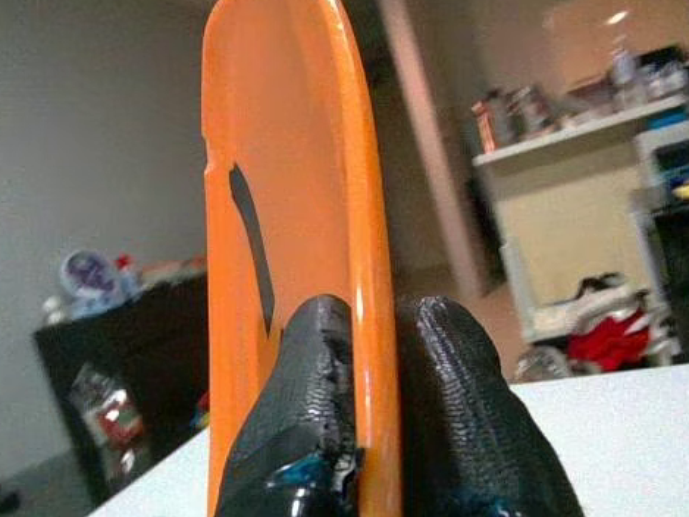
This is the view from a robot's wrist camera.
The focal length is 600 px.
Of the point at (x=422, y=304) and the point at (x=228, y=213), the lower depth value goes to the point at (x=422, y=304).
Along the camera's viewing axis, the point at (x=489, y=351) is 0.073 m out.
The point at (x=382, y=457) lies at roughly 0.061 m from the camera.
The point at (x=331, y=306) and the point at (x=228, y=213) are 0.133 m apart.
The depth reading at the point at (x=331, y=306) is 0.075 m.
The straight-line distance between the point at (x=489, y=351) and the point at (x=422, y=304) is 0.010 m.
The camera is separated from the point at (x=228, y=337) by 0.205 m.
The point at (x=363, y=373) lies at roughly 0.066 m from the camera.
